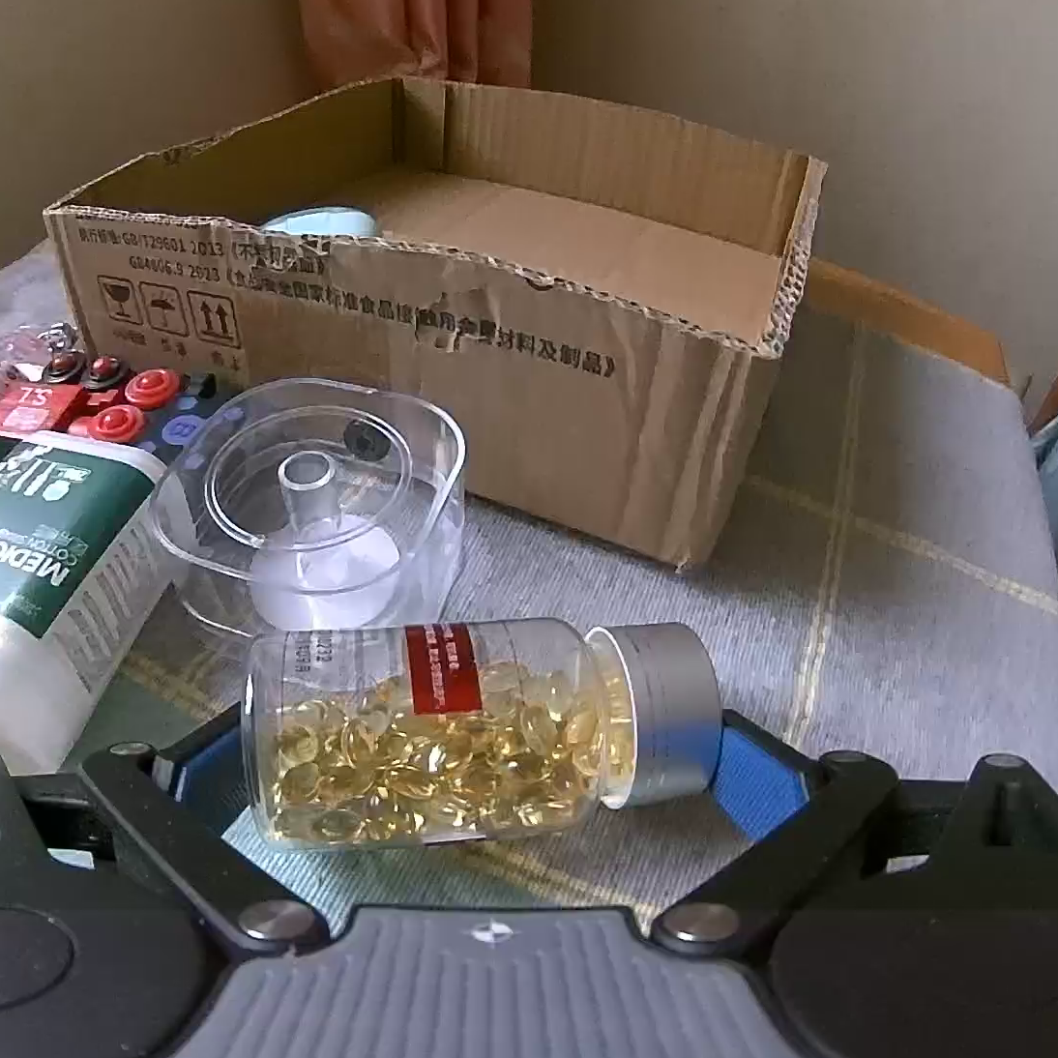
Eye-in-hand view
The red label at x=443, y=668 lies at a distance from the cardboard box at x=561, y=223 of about 29.0 centimeters.
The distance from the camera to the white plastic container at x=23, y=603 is 13.6 centimeters.
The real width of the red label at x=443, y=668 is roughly 1.2 centimeters.
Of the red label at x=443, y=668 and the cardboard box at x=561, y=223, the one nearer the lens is the red label.
